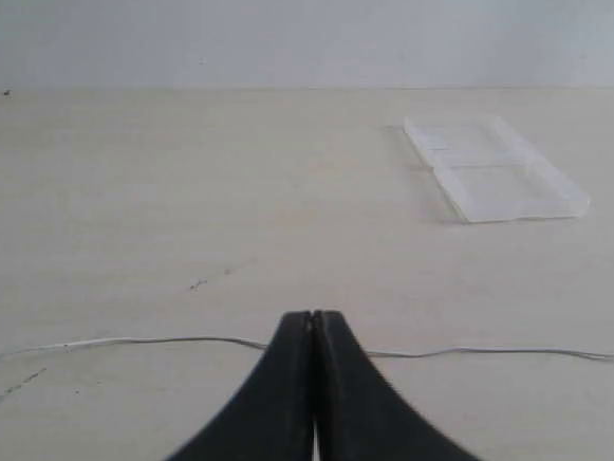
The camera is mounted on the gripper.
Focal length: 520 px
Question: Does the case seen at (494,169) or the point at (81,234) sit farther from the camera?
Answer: case seen at (494,169)

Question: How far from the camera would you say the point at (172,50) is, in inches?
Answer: 24.3

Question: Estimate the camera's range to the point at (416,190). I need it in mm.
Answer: 495

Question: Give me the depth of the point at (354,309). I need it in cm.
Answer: 37.1

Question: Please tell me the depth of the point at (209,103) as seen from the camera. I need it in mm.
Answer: 631

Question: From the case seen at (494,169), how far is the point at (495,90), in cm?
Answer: 21.9

